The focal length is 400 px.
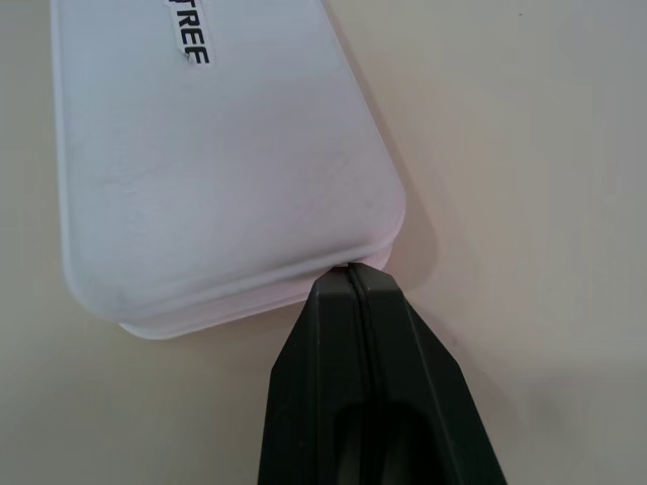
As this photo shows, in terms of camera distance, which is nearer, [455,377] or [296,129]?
[455,377]

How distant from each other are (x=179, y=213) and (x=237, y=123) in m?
0.028

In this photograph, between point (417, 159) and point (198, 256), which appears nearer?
point (198, 256)

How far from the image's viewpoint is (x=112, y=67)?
0.104 meters

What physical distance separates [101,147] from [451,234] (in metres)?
0.097

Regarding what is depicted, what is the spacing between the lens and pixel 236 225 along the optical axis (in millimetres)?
90

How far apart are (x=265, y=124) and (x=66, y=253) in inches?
2.13

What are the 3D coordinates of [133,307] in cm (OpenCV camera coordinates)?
(-3.8, 1.4, 8.2)

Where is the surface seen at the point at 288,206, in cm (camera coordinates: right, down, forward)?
(-0.7, -0.8, 9.2)

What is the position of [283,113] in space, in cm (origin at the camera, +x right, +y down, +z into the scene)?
(-0.9, -3.3, 10.1)

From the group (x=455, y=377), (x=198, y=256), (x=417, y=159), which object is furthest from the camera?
(x=417, y=159)

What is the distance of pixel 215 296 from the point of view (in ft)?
0.281

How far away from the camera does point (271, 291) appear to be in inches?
3.66

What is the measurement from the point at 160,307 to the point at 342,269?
39mm

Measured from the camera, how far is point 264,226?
0.090 meters

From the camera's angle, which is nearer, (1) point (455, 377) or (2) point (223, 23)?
(1) point (455, 377)

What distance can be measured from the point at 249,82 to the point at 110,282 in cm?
6.1

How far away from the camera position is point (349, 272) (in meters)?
0.083

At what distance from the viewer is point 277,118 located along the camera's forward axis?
101mm

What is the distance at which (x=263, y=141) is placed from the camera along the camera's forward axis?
0.098 m

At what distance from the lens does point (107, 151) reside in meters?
0.094

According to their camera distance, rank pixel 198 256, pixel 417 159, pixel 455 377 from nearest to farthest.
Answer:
pixel 455 377 < pixel 198 256 < pixel 417 159
